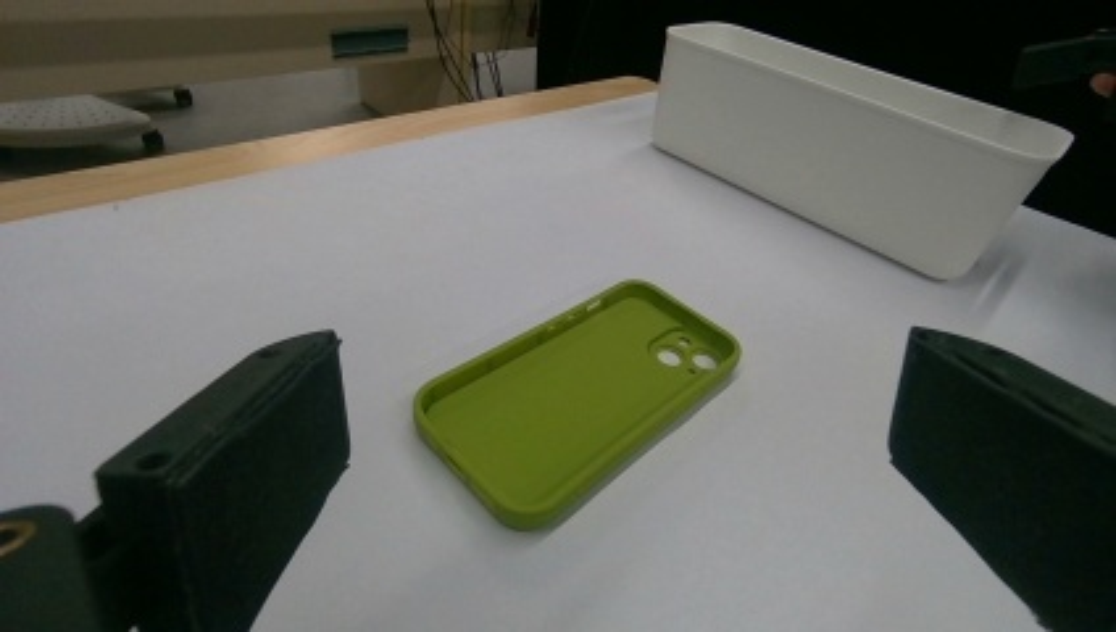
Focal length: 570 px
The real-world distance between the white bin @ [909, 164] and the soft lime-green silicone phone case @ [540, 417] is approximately 29.3 centimeters.
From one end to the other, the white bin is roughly 25.3 centimeters.
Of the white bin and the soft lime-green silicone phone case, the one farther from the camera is the white bin.
